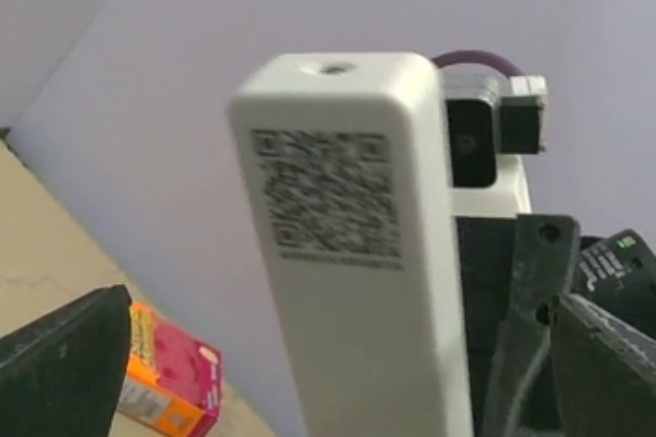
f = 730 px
Query: Please estimate the fingertips' distance from the QR code at (329, 179). I need it in cm.
Result: 3.2
